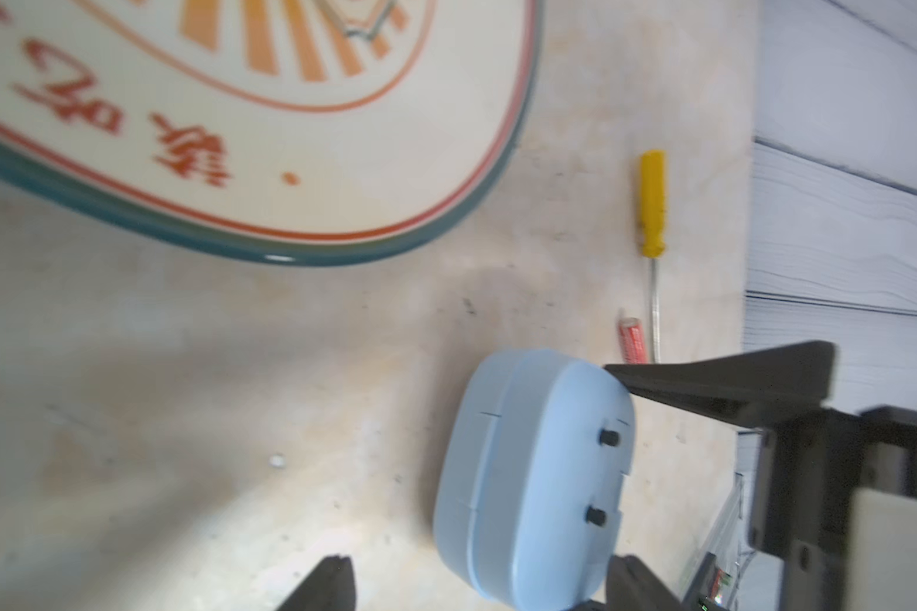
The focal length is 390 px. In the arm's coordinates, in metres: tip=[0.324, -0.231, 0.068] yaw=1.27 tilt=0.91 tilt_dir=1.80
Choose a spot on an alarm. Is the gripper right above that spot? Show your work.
Alarm: pixel (532, 477)
Spot straight below the gripper: (352, 500)
Gap right in the picture ≈ 0.037 m
Gap up in the picture ≈ 0.009 m
Picture right, in the arm's axes = (cos(yaw), sin(yaw)) = (cos(1.27), sin(1.27)) = (0.296, 0.955)
Picture up, in the arm's axes = (-sin(yaw), cos(yaw)) = (-0.955, 0.296)
Move = gap right × picture right + gap up × picture up = 0.037 × (0.296, 0.955) + 0.009 × (-0.955, 0.296) = (0.002, 0.038) m
New position = tip + move = (0.324, -0.231) + (0.002, 0.038) = (0.326, -0.193) m
Length of the move = √(0.002² + 0.038²) = 0.038 m
Lined up (within 0.02 m)? 0.038 ≥ 0.02, so no
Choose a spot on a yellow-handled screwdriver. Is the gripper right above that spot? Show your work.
Yellow-handled screwdriver: pixel (652, 203)
Spot straight below the gripper: (352, 500)
Gap right in the picture ≈ 0.220 m
Gap up in the picture ≈ 0.131 m
Picture right, in the arm's axes = (cos(yaw), sin(yaw)) = (cos(1.27), sin(1.27)) = (0.296, 0.955)
Picture up, in the arm's axes = (-sin(yaw), cos(yaw)) = (-0.955, 0.296)
Move = gap right × picture right + gap up × picture up = 0.220 × (0.296, 0.955) + 0.131 × (-0.955, 0.296) = (-0.060, 0.249) m
New position = tip + move = (0.324, -0.231) + (-0.060, 0.249) = (0.264, 0.018) m
Length of the move = √((-0.060)² + 0.249²) = 0.256 m
Lined up (within 0.02 m)? 0.256 ≥ 0.02, so no
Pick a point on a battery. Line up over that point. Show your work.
Battery: pixel (632, 339)
Spot straight below the gripper: (352, 500)
Gap right in the picture ≈ 0.203 m
Gap up in the picture ≈ 0.043 m
Picture right, in the arm's axes = (cos(yaw), sin(yaw)) = (cos(1.27), sin(1.27)) = (0.296, 0.955)
Picture up, in the arm's axes = (-sin(yaw), cos(yaw)) = (-0.955, 0.296)
Move = gap right × picture right + gap up × picture up = 0.203 × (0.296, 0.955) + 0.043 × (-0.955, 0.296) = (0.019, 0.207) m
New position = tip + move = (0.324, -0.231) + (0.019, 0.207) = (0.343, -0.024) m
Length of the move = √(0.019² + 0.207²) = 0.208 m
Lined up before moving (within 0.02 m)? 0.208 ≥ 0.02, so no
